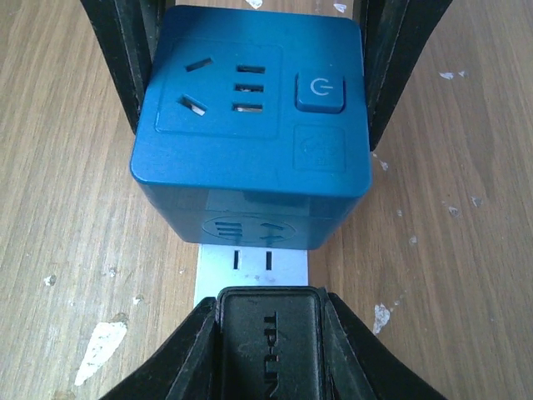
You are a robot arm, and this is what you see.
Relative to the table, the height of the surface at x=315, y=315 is 7.6 cm.
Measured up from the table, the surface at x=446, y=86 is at 0.0 cm.
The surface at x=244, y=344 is 7.6 cm above the table.
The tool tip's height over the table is 5.5 cm.
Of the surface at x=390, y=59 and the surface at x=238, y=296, the surface at x=390, y=59 is higher.
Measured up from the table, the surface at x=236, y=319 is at 7.6 cm.
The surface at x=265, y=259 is 3.2 cm above the table.
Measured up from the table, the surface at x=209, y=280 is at 3.1 cm.
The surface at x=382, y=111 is 8.4 cm above the table.
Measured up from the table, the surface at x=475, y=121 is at 0.0 cm.
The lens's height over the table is 15.6 cm.
